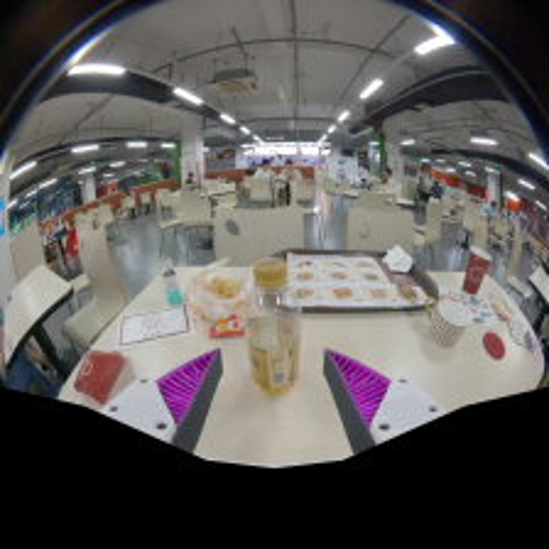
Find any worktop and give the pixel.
(270, 437)
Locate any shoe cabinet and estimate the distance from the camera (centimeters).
I don't see the shoe cabinet anywhere in the frame.
